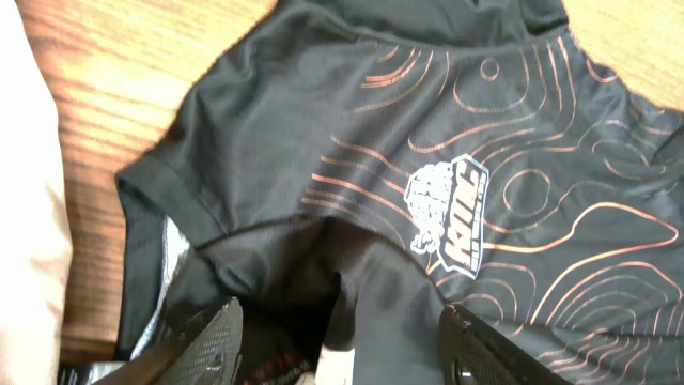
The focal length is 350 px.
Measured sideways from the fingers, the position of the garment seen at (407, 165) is 40 millimetres to the right.
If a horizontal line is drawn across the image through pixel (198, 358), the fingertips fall above it.
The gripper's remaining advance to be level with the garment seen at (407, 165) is 128 millimetres.
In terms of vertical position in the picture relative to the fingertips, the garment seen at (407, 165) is further up.
